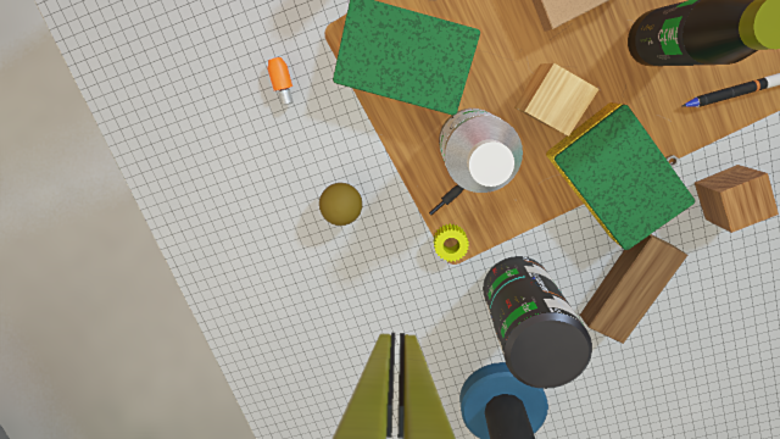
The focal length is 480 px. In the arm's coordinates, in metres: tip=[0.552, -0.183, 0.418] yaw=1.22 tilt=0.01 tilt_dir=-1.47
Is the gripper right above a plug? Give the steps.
Plug: pixel (447, 198)
Where the gripper would land: (406, 141)
Gap right in the image: about 0.039 m
Gap up in the image: about -0.049 m
Image right, in the arm's axes = (cos(yaw), sin(yaw)) = (cos(1.22), sin(1.22)) = (0.344, 0.939)
Image up, in the arm's axes = (-sin(yaw), cos(yaw)) = (-0.939, 0.344)
Move = gap right * image right + gap up * image up = 0.039 * (0.344, 0.939) + (-0.049) * (-0.939, 0.344) = (0.059, 0.020) m
Goal = tip + move = (0.552, -0.183) + (0.059, 0.020) = (0.611, -0.163) m
Distance to move = sqrt(0.059^2 + 0.020^2) = 0.062 m
Lined up (within 0.02 m)? 0.062 >= 0.02, so no
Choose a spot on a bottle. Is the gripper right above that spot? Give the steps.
Bottle: pixel (480, 150)
Where the gripper would land: (406, 141)
Gap right in the image: about 0.050 m
Gap up in the image: about 0.012 m
Image right, in the arm's axes = (cos(yaw), sin(yaw)) = (cos(1.22), sin(1.22)) = (0.344, 0.939)
Image up, in the arm's axes = (-sin(yaw), cos(yaw)) = (-0.939, 0.344)
Move = gap right * image right + gap up * image up = 0.050 * (0.344, 0.939) + 0.012 * (-0.939, 0.344) = (0.006, 0.051) m
Goal = tip + move = (0.552, -0.183) + (0.006, 0.051) = (0.558, -0.132) m
Distance to move = sqrt(0.006^2 + 0.051^2) = 0.051 m
Lined up (within 0.02 m)? 0.051 >= 0.02, so no
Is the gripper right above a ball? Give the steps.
Ball: pixel (340, 204)
Where the gripper would land: (406, 141)
Gap right in the image: about -0.056 m
Gap up in the image: about -0.050 m
Image right, in the arm's axes = (cos(yaw), sin(yaw)) = (cos(1.22), sin(1.22)) = (0.344, 0.939)
Image up, in the arm's axes = (-sin(yaw), cos(yaw)) = (-0.939, 0.344)
Move = gap right * image right + gap up * image up = -0.056 * (0.344, 0.939) + (-0.050) * (-0.939, 0.344) = (0.028, -0.070) m
Goal = tip + move = (0.552, -0.183) + (0.028, -0.070) = (0.580, -0.253) m
Distance to move = sqrt(0.028^2 + (-0.070)^2) = 0.075 m
Lined up (within 0.02 m)? 0.075 >= 0.02, so no
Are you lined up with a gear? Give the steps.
Gear: pixel (450, 250)
Where the gripper would land: (406, 141)
Gap right in the image: about 0.044 m
Gap up in the image: about -0.101 m
Image right, in the arm's axes = (cos(yaw), sin(yaw)) = (cos(1.22), sin(1.22)) = (0.344, 0.939)
Image up, in the arm's axes = (-sin(yaw), cos(yaw)) = (-0.939, 0.344)
Move = gap right * image right + gap up * image up = 0.044 * (0.344, 0.939) + (-0.101) * (-0.939, 0.344) = (0.110, 0.007) m
Goal = tip + move = (0.552, -0.183) + (0.110, 0.007) = (0.662, -0.176) m
Distance to move = sqrt(0.110^2 + 0.007^2) = 0.110 m
Lined up (within 0.02 m)? 0.110 >= 0.02, so no
